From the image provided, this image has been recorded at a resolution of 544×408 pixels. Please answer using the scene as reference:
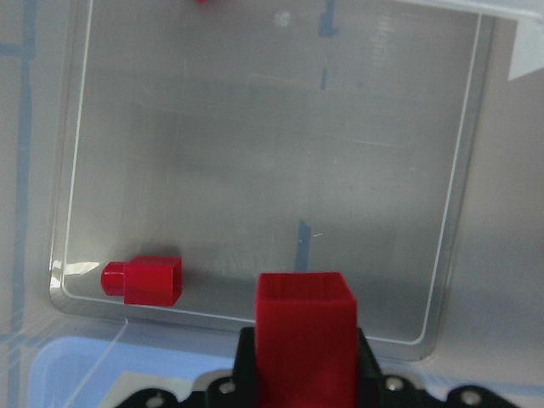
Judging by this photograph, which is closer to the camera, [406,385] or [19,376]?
[406,385]

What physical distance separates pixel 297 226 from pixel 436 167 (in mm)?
123

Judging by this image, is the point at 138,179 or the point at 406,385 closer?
the point at 406,385

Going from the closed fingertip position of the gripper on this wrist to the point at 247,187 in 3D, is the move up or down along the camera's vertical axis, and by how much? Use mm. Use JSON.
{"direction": "up", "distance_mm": 72}

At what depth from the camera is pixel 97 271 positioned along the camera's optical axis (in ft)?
1.06

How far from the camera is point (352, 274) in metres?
0.33

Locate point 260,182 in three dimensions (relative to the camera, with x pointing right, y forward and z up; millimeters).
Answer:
(-12, 319, 17)

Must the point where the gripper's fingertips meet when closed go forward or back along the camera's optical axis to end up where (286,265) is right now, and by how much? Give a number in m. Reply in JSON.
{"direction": "forward", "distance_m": 0.165}

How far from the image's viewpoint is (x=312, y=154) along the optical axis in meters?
0.32

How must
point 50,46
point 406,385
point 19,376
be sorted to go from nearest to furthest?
point 406,385
point 50,46
point 19,376

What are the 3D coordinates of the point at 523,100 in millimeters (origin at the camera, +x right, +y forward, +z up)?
(200, 316, 83)

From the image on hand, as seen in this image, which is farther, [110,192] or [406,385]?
[110,192]

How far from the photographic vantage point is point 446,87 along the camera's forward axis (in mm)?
315

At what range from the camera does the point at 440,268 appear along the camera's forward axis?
0.33 m

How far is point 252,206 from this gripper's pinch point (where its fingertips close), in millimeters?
173

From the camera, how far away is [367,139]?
318mm

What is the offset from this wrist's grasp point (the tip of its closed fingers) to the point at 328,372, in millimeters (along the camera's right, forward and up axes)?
(6, -28, 2)

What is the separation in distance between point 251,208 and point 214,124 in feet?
0.24

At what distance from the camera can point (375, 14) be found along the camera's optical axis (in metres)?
0.31

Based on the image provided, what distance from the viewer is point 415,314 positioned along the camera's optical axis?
0.33m

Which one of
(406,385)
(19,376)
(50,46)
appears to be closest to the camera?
(406,385)

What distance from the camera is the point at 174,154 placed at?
317mm

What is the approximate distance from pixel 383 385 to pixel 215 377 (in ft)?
0.17

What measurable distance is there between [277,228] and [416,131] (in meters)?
0.14

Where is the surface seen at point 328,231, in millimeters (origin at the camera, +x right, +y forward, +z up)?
(44, 323, -23)

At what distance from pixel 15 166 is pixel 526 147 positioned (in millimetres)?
414

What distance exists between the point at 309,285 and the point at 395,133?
210 mm
